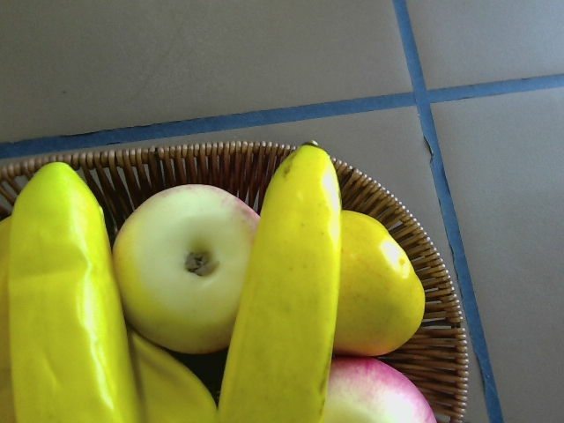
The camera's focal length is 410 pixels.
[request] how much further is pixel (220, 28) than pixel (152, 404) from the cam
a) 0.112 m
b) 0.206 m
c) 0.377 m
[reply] a)
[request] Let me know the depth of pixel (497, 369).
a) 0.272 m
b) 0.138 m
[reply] a)
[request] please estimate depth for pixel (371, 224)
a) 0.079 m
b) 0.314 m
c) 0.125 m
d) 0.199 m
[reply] d)
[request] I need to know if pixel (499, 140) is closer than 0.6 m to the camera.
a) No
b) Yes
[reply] b)
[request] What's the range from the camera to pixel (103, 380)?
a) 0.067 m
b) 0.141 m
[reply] b)
